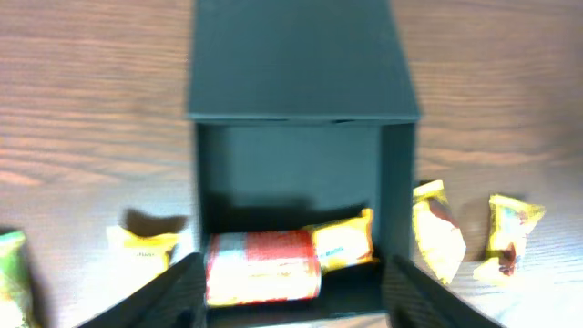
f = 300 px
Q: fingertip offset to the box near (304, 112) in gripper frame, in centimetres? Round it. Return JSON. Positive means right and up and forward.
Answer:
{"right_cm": 1, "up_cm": 0, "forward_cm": 16}
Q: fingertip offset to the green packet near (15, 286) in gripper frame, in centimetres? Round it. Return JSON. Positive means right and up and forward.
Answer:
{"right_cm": -26, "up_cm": -15, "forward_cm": 12}
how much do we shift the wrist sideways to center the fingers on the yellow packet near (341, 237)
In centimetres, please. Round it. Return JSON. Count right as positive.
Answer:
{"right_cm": 5}
